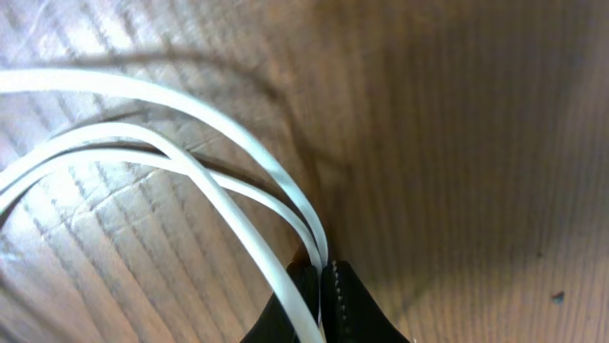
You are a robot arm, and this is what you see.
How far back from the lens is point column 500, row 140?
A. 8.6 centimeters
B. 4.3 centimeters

A

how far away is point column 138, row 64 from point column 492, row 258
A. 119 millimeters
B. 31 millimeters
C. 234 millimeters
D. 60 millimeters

A

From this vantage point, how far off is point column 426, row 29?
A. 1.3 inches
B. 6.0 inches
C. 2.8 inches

C

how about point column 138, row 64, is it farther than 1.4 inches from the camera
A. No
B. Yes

B

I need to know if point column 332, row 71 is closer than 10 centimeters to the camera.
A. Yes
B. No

A

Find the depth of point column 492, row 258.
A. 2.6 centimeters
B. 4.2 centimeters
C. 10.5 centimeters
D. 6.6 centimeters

C

